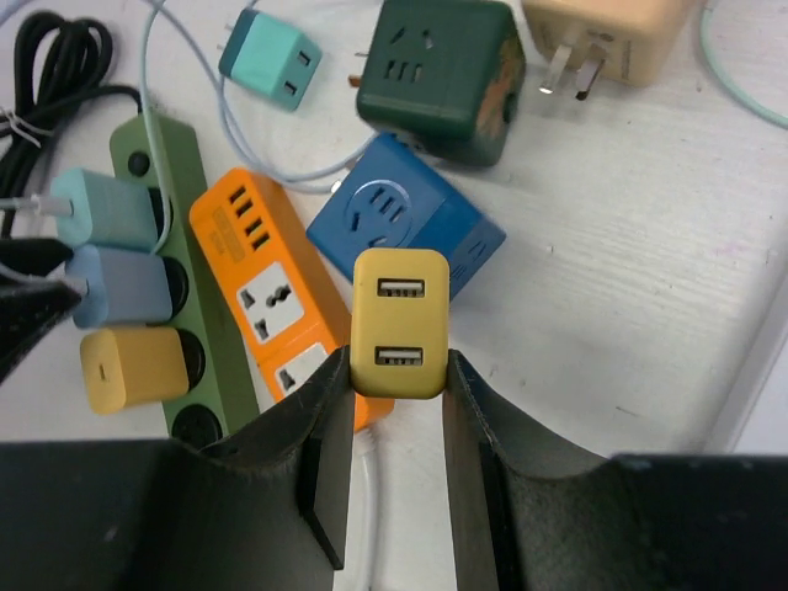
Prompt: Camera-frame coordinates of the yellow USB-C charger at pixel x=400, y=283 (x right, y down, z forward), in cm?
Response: (-0.1, -0.5, 13.1)

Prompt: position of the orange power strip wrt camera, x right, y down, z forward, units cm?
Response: (-6.4, -0.2, 25.6)

